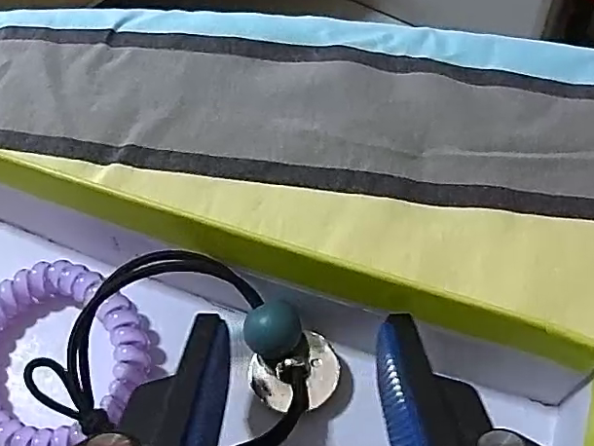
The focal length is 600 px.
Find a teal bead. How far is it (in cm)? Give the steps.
Position in the image: (273, 331)
Opposite edges: (248, 347), (298, 314)
Apparent span = sqrt((298 - 248)^2 + (347 - 314)^2) = 60 px
True span ≈ 1.3 cm
Distance = focal length * true span / apparent span = 600 * 1.3 / 60 = 13.0 cm
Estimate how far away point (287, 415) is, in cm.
12.3
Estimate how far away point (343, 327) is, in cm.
13.5
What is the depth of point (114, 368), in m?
0.135
